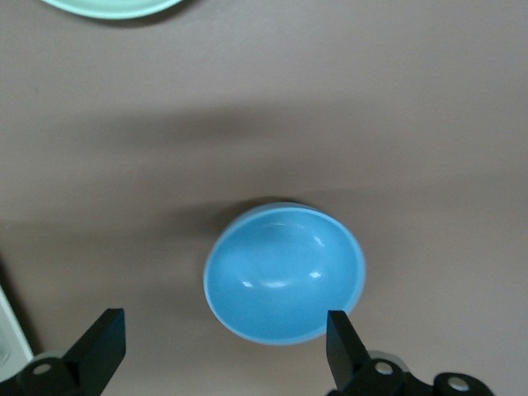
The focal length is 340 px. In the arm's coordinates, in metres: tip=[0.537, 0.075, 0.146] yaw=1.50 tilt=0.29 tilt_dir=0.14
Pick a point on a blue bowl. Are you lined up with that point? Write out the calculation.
Blue bowl: pixel (284, 264)
Going straight down, the gripper lands at: (226, 195)
Gap right in the image ≈ 0.054 m
Gap up in the image ≈ -0.074 m
Image right, in the arm's axes = (cos(yaw), sin(yaw)) = (cos(1.50), sin(1.50)) = (0.071, 0.997)
Image up, in the arm's axes = (-sin(yaw), cos(yaw)) = (-0.997, 0.071)
Move = gap right × image right + gap up × image up = 0.054 × (0.071, 0.997) + (-0.074) × (-0.997, 0.071) = (0.078, 0.049) m
Goal = tip + move = (0.537, 0.075) + (0.078, 0.049) = (0.615, 0.124) m
Length of the move = √(0.078² + 0.049²) = 0.092 m
Lined up (within 0.02 m)? 0.092 ≥ 0.02, so no
